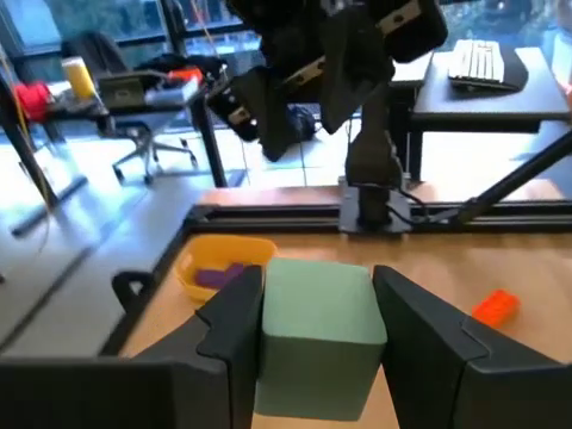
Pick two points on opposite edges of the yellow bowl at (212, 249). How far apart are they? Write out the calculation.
Actual size: about 14.0 cm
Edges: (180, 281), (255, 237)
Size in the image = sqrt((255 - 180)^2 + (281 - 237)^2) = 87 px
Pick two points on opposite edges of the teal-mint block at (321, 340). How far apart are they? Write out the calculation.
Actual size: about 2.8 cm
Edges: (263, 335), (384, 346)
Size in the image = sqrt((384 - 263)^2 + (346 - 335)^2) = 121 px
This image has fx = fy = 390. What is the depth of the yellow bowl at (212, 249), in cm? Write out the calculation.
Distance from the camera = focal length * actual size / size in the image = 390 * 14.0 / 87 = 62.8 cm
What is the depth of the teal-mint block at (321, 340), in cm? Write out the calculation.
Distance from the camera = focal length * actual size / size in the image = 390 * 2.8 / 121 = 9.0 cm
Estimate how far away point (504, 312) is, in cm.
50.9
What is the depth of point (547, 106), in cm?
90.4
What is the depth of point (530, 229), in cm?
65.0
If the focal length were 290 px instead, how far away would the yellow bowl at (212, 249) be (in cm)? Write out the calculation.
Distance from the camera = focal length * actual size / size in the image = 290 * 14.0 / 87 = 46.7 cm
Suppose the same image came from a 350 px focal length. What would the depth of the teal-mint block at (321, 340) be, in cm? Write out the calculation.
Distance from the camera = focal length * actual size / size in the image = 350 * 2.8 / 121 = 8.1 cm
